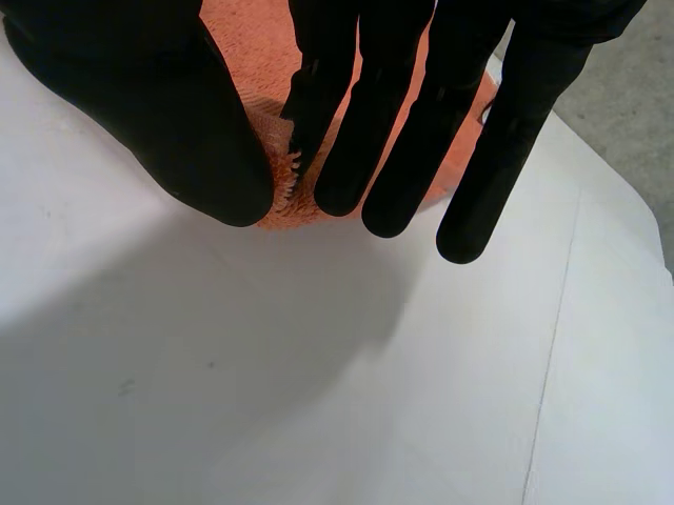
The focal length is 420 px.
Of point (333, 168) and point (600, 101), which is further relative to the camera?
point (600, 101)

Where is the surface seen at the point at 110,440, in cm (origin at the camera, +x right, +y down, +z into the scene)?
(-5.6, 4.8, 10.3)

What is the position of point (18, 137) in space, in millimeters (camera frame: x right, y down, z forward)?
(-103, -37, 134)

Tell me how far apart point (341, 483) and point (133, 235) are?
10.3 cm

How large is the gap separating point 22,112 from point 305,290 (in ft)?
0.380

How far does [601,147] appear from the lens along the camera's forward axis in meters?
0.548

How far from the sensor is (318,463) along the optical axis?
127 mm

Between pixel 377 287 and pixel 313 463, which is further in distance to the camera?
pixel 377 287

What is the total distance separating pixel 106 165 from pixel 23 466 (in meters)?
0.096

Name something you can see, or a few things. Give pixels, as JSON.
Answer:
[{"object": "towel", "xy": [254, 54]}]

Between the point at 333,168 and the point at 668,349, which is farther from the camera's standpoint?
the point at 668,349

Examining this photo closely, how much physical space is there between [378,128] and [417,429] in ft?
0.352

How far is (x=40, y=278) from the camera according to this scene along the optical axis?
0.377ft

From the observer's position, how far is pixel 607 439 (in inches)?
8.15

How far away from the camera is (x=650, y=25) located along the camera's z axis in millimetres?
466

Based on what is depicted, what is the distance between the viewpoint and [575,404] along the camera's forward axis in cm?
20.8

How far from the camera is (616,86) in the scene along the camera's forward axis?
0.509m

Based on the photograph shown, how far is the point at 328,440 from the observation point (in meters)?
0.132
